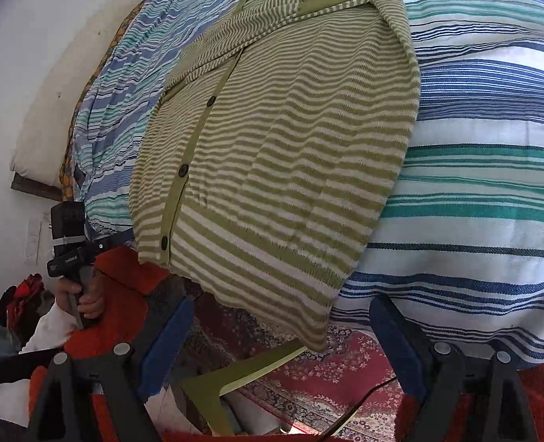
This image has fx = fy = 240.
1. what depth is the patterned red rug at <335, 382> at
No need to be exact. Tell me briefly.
Around 53 centimetres.
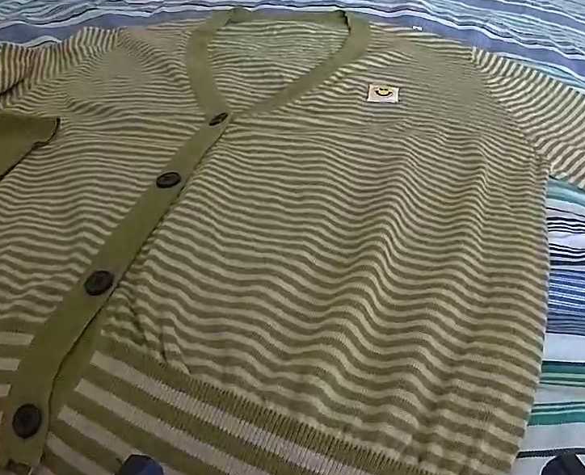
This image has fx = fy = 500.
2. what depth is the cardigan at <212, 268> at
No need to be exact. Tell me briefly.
Around 24 centimetres.
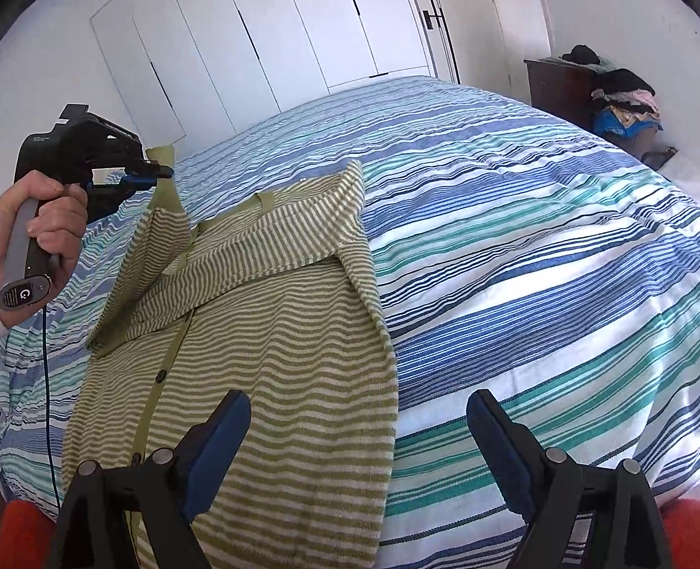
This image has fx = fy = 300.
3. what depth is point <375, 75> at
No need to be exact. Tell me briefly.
Around 186 centimetres.
